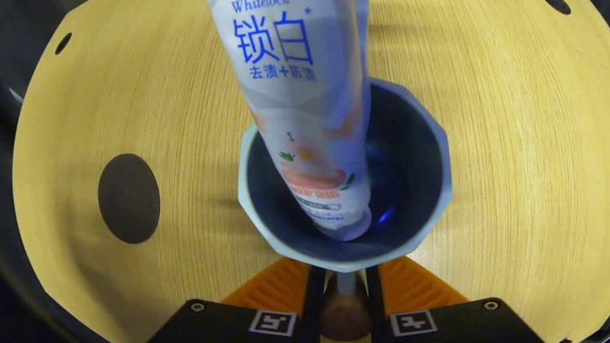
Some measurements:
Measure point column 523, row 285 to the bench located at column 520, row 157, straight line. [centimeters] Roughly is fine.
Approx. 13 cm
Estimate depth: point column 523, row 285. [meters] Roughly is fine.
Approx. 0.15 m
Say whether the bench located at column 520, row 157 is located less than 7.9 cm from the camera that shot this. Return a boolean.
False
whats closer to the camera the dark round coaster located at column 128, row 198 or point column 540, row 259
Point column 540, row 259
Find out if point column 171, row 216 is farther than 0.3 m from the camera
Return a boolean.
False
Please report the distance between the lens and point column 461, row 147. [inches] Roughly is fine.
Approx. 7 in
